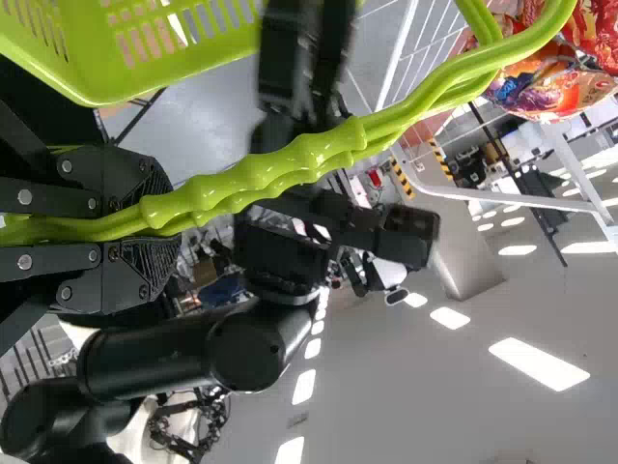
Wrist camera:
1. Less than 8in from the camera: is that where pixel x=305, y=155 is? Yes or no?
yes
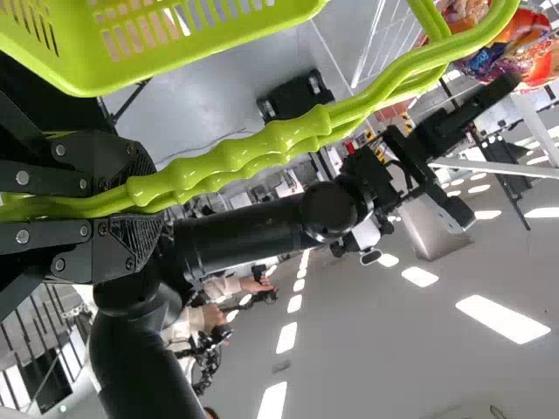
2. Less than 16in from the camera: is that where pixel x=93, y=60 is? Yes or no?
yes
